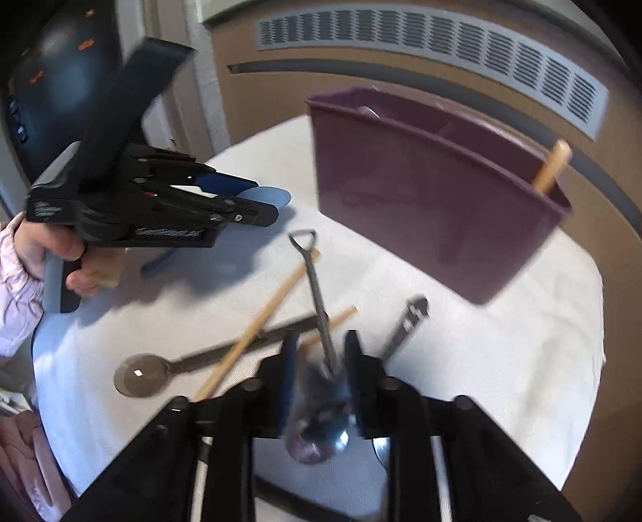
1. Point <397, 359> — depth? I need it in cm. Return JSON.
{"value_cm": 13.9}
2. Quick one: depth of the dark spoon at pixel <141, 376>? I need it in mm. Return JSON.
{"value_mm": 124}
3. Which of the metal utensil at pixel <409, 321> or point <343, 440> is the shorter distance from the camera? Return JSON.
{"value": "point <343, 440>"}
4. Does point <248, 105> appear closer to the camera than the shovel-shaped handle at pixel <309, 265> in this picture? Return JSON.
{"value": false}
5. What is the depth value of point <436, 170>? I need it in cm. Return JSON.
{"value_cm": 11.4}
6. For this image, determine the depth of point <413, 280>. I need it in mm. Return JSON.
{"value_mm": 172}
